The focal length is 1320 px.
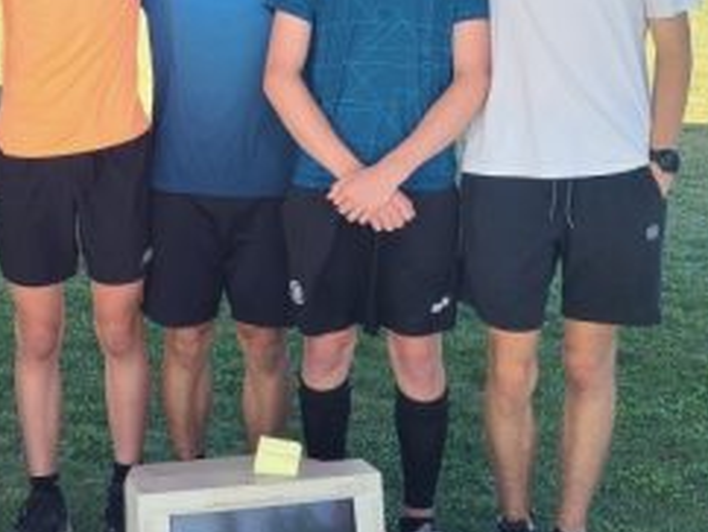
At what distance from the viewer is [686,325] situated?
5712 millimetres

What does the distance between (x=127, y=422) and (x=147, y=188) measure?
2.09ft

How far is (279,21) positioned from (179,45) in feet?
0.95

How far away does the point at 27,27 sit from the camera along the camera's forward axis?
3.09 metres

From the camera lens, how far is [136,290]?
10.9 ft

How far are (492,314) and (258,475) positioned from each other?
30.3 inches

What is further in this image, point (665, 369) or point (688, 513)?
point (665, 369)

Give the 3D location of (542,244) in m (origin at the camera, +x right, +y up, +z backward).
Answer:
(0.44, 0.05, -3.23)

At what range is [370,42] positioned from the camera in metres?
3.03

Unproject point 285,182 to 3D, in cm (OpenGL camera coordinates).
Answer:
(-17, 21, -327)

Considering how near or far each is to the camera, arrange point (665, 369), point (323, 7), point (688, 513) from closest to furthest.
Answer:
1. point (323, 7)
2. point (688, 513)
3. point (665, 369)

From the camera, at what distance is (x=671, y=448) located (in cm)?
445

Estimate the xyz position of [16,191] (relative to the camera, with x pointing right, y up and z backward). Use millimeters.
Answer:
(-832, 182, -3188)

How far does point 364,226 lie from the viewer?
3166 millimetres

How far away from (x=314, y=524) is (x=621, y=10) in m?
1.36

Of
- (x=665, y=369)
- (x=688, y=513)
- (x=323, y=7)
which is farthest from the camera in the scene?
(x=665, y=369)

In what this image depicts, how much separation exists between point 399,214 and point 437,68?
350 millimetres

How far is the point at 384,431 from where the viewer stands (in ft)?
14.8

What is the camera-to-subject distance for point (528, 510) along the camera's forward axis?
3518 mm

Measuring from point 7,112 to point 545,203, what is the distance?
1318 mm

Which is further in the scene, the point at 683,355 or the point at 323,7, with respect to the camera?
the point at 683,355

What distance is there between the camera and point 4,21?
3.19 meters

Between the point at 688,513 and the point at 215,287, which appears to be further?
the point at 688,513
